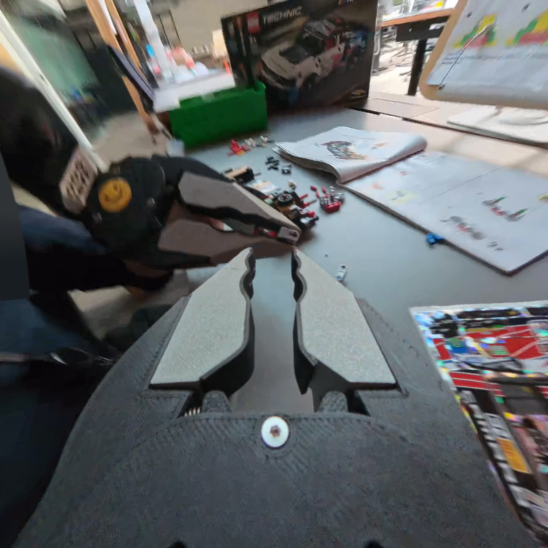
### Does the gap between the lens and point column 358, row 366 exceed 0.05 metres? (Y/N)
Y

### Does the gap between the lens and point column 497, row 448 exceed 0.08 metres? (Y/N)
Y

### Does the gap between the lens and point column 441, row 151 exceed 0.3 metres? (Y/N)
Y

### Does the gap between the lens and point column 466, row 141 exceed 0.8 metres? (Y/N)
N

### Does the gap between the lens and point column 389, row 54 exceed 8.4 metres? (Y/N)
N

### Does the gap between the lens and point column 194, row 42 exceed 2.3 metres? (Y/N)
Y

